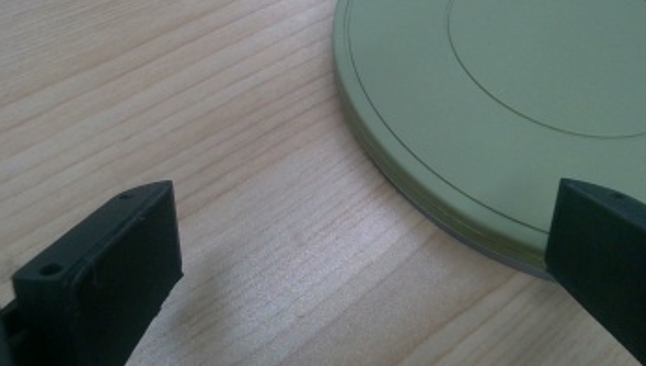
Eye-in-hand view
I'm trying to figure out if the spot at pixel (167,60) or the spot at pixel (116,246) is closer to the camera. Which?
The spot at pixel (116,246)

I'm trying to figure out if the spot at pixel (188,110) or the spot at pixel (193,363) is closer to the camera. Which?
The spot at pixel (193,363)

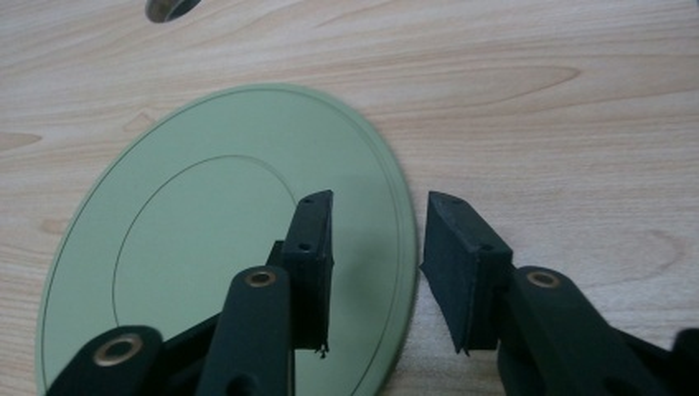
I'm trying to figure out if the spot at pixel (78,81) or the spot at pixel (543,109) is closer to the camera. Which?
The spot at pixel (543,109)

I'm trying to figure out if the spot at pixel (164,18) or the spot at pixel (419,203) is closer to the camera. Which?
The spot at pixel (419,203)

